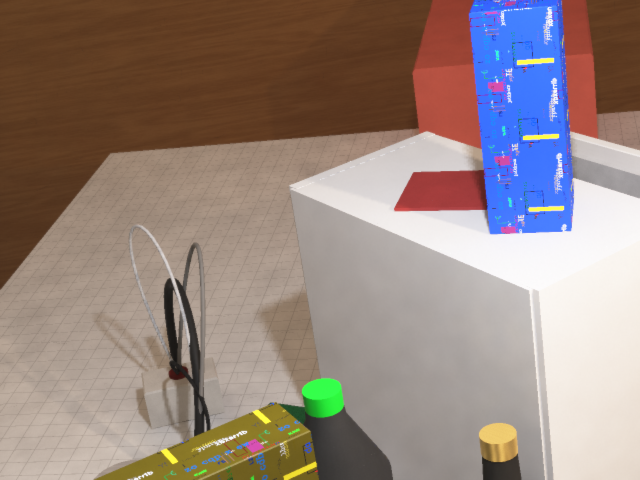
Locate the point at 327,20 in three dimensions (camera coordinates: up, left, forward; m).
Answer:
(0.580, -0.020, 3.363)

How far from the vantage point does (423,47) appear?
2138 mm

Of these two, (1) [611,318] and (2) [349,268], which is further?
(2) [349,268]

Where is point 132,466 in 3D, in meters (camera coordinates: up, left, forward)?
(-0.155, 0.128, 0.870)

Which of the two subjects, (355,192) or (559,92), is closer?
(559,92)

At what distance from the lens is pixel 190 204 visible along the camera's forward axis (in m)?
2.175

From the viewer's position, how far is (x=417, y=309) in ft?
3.781

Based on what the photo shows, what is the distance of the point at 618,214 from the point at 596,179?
210 mm

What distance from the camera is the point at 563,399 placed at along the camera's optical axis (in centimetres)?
105.5

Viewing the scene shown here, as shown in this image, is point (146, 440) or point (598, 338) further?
point (146, 440)

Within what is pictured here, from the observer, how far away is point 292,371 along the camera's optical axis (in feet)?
5.295

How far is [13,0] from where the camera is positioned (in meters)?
3.280

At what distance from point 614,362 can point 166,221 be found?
1.165 meters

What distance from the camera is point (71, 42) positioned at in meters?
3.336

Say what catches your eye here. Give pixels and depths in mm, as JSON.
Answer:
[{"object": "tile", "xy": [444, 191], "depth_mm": 1201}]

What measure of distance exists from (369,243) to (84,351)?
68.8 centimetres

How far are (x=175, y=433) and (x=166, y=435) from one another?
0.036 feet

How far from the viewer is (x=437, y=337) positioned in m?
1.141
